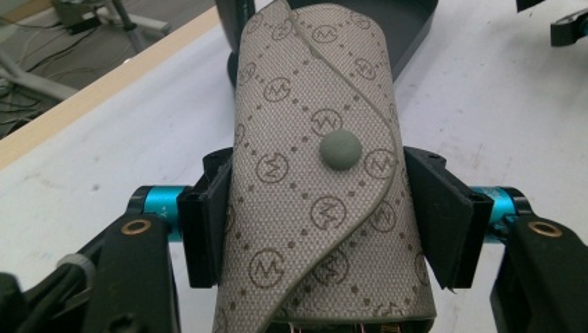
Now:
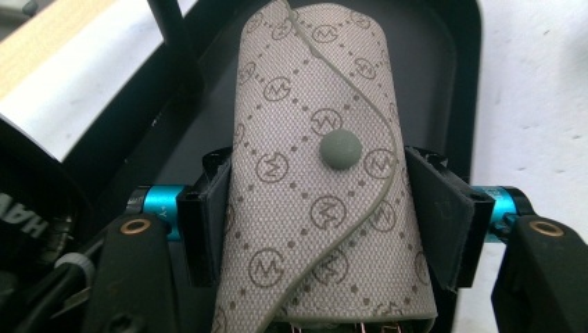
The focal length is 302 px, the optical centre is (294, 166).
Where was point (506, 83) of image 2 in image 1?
[453, 46]
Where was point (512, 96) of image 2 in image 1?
[454, 51]
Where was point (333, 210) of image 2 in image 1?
moved
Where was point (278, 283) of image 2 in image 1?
moved
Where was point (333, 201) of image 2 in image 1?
moved
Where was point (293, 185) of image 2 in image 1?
moved
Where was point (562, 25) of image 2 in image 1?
[500, 24]
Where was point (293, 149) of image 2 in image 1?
moved
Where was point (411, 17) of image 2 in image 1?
[410, 14]
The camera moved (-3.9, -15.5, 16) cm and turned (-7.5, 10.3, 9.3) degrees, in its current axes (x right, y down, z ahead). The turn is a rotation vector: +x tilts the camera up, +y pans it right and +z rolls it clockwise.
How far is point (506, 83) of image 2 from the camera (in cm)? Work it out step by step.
In image 1: (453, 46)
Lens distortion: small
Without the rotation = (453, 46) rotated by (7.5, -10.3, -9.3) degrees = (373, -12)
Shift in x = 373 - 506 = -133 px
Pixels from centre = 373 - 294 = 79 px
Depth = (focal length · move right - pixels from centre · move ahead) / shift = (302 · (-3.9) - 79 · 16) / (-133) = (-1177.8 - 1264) / (-133) = -2441.8 / (-133) = 18.4 cm
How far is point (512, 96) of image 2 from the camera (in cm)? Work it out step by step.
In image 1: (454, 51)
Lens distortion: small
Without the rotation = (454, 51) rotated by (7.5, -10.3, -9.3) degrees = (375, -7)
Shift in x = 375 - 512 = -137 px
Pixels from centre = 375 - 294 = 81 px
Depth = (focal length · move right - pixels from centre · move ahead) / shift = (302 · (-3.9) - 81 · 16) / (-137) = (-1177.8 - 1296) / (-137) = -2473.8 / (-137) = 18.1 cm
